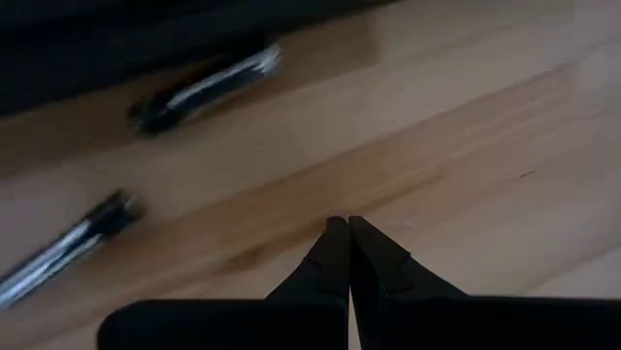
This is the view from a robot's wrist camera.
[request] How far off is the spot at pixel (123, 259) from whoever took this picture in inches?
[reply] Roughly 3.9 inches.
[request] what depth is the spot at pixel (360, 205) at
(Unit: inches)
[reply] Roughly 4.5 inches.
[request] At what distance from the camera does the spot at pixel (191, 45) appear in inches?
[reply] Roughly 3.1 inches.
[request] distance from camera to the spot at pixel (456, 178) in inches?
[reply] Roughly 4.8 inches.
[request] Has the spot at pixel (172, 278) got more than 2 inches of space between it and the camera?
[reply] Yes.
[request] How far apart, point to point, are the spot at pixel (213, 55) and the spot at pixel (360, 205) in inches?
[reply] Roughly 2.7 inches.
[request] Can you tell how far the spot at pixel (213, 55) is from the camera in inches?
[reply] Roughly 3.5 inches.
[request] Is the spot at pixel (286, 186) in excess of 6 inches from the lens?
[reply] No.
